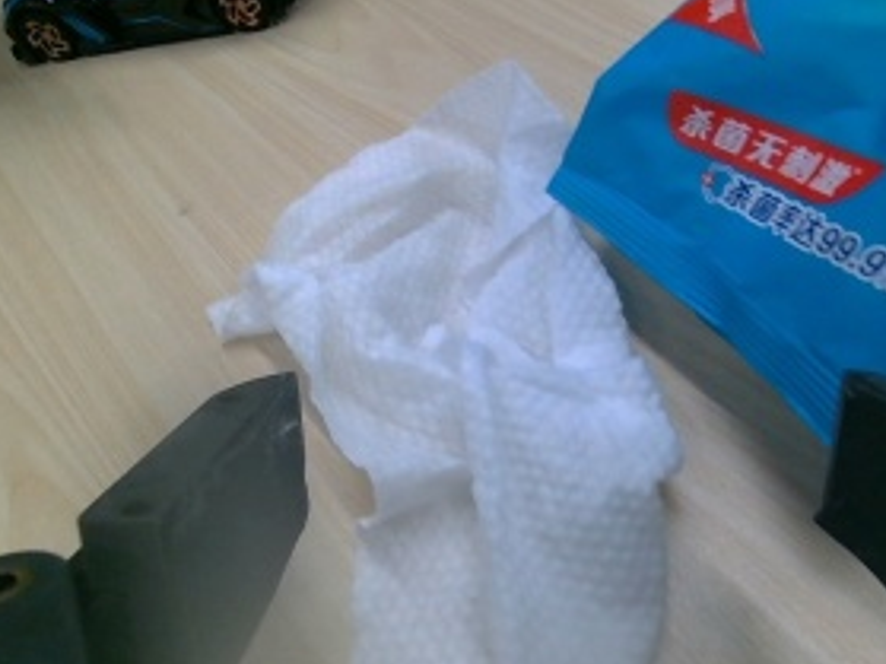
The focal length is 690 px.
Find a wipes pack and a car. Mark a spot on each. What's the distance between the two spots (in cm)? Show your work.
Wipes pack: at (871, 160), depth ≈ 12.3 cm
Car: at (68, 23), depth ≈ 29.5 cm
Difference in the image plane ≈ 27.6 cm
Depth difference = 29.5 - 12.3 = 17.2 cm
Straight-line distance = √(difference in the image plane² + depth difference²) = √(27.6² + 17.2²) = 32.5 cm
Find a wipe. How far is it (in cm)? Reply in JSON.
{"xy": [427, 284], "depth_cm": 18.4}
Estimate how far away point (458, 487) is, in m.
0.16
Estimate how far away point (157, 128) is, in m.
0.27
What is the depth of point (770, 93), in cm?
13.7
